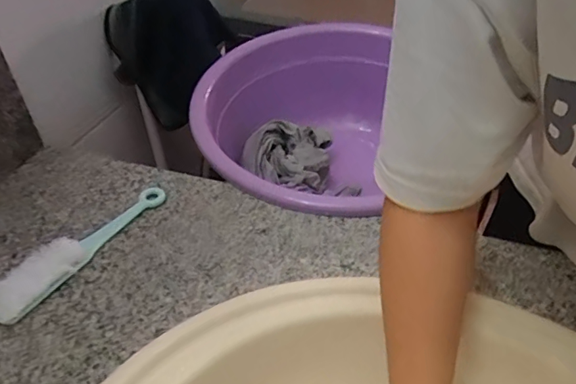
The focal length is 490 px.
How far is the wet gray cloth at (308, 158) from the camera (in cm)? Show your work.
Endpoints: (240, 162), (361, 188)
Physical size ~ 20.1 cm
Size in the image = sqrt((361 - 240)**2 + (188 - 162)**2) = 124 px
Depth = focal length * physical size / size in the image = 490 * 20.1 / 124 = 79.4 cm
